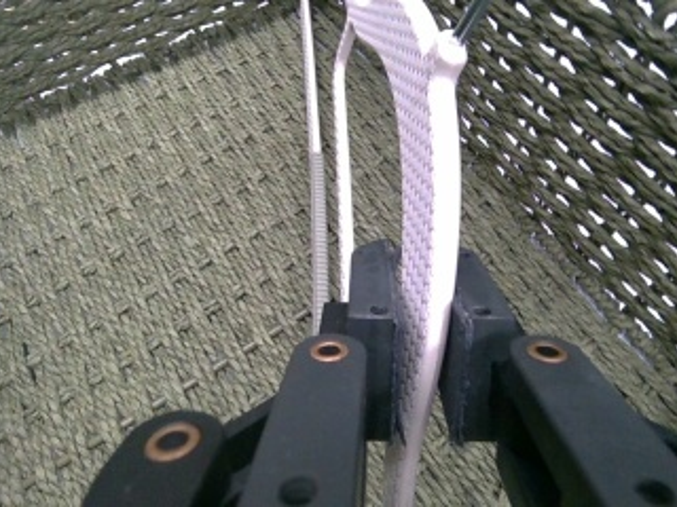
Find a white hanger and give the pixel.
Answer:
(426, 191)

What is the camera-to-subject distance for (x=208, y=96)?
0.851ft

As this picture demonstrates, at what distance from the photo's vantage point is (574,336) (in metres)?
0.188

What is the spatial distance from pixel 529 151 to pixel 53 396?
0.219 m

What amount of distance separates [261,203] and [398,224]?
0.222ft

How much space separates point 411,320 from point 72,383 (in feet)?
0.548

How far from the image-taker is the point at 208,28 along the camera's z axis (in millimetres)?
276

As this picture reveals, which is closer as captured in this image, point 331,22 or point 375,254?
point 375,254

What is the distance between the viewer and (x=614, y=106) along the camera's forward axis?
14.1 centimetres

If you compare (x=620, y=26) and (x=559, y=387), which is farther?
(x=620, y=26)

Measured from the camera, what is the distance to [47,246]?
223mm

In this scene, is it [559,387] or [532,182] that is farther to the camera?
[532,182]

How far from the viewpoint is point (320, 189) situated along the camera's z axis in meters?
0.227

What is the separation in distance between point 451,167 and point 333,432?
47 millimetres

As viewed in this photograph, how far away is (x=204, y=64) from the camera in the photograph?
0.888 feet

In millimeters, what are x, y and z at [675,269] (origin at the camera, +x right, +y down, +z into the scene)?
(115, 5, 149)

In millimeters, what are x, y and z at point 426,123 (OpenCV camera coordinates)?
(15, -22, 79)

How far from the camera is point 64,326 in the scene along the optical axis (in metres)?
0.205
